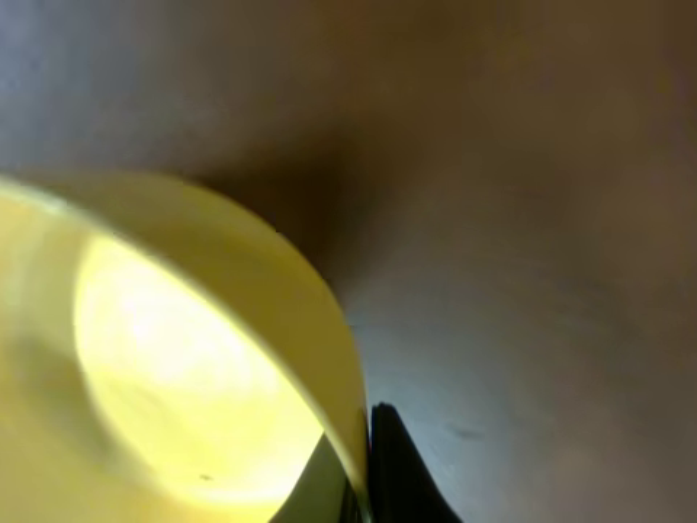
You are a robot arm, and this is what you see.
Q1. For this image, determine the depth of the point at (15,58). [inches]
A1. Approx. 4.9 in

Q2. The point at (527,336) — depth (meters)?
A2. Approx. 0.145 m

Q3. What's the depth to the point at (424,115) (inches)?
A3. Approx. 4.8 in

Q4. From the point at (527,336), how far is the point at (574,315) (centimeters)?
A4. Approx. 1.5 cm

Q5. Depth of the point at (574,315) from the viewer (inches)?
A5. Approx. 5.6 in

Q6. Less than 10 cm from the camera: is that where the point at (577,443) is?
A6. No

